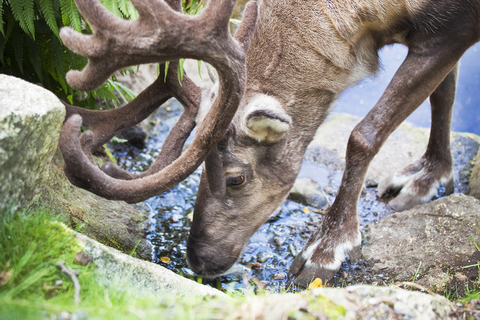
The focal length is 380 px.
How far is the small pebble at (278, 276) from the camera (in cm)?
361.8
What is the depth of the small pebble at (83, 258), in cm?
209.8
